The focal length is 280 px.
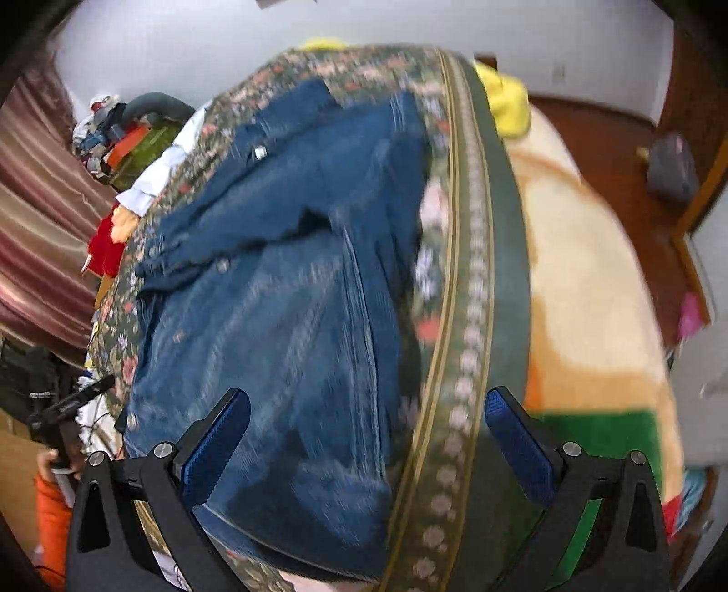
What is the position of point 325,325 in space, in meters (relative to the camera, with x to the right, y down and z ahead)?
(-0.029, 0.013, 0.191)

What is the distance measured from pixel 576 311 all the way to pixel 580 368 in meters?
0.041

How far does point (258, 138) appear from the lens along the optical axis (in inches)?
14.20

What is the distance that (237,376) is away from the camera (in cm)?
17.4

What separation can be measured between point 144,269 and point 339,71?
60.6 centimetres

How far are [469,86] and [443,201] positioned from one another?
0.285 meters

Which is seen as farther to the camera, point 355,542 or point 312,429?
point 312,429

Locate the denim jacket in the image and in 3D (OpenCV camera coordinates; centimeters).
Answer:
(282, 292), at (-7.0, -1.2, 22.5)

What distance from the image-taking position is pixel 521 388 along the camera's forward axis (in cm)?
15.1

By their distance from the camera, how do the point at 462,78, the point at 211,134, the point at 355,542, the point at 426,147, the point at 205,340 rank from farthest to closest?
the point at 211,134, the point at 462,78, the point at 426,147, the point at 205,340, the point at 355,542

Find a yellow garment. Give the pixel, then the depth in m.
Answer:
[510, 105], 0.302 m

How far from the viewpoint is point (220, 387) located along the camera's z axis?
16.6cm

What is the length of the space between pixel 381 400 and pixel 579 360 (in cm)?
13.6

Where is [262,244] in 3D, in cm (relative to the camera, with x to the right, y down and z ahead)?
(-10.7, -6.4, 27.0)

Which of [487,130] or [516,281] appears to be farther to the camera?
[487,130]

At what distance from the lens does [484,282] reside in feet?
0.619

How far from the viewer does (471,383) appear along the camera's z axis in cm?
16.0

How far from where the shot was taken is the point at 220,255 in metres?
0.300

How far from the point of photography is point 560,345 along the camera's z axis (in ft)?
0.507
